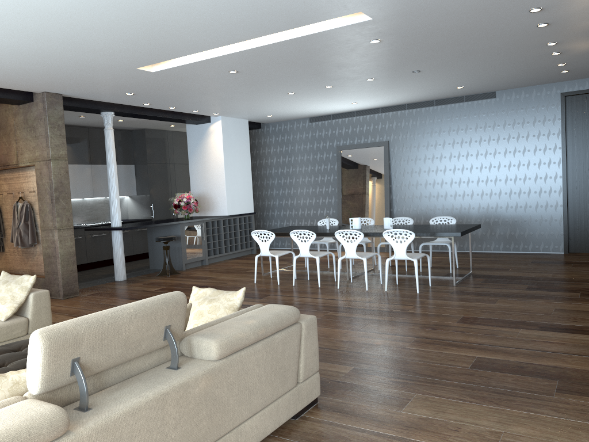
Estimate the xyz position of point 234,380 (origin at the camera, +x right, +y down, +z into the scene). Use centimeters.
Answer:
(-31, 82, 262)

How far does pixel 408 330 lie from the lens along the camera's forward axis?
4.92m

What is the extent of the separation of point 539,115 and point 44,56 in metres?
7.90

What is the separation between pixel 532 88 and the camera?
29.8 ft

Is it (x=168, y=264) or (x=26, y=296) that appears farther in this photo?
(x=168, y=264)

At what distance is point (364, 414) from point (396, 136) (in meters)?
8.05

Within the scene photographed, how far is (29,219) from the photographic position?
25.4 feet

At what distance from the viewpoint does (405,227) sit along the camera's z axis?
25.5 feet

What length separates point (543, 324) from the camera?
15.9 feet

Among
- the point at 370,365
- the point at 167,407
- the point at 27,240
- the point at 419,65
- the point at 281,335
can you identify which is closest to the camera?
the point at 167,407

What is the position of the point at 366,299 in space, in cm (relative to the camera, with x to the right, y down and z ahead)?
(89, 97, 632)

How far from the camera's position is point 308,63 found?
21.3 feet

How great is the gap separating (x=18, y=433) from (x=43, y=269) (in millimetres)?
6813

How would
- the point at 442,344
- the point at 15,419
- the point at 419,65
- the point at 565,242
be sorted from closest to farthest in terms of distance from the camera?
the point at 15,419, the point at 442,344, the point at 419,65, the point at 565,242

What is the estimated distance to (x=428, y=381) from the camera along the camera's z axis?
11.9 feet

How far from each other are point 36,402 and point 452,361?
3085mm

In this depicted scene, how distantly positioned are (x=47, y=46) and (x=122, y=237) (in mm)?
4256

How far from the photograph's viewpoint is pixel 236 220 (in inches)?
435

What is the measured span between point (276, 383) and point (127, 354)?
973mm

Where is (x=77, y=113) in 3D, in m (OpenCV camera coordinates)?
(-3.93, -1.94, 9.25)

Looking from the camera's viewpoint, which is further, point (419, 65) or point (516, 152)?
point (516, 152)

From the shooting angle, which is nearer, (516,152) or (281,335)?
(281,335)

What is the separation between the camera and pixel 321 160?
11.4 meters
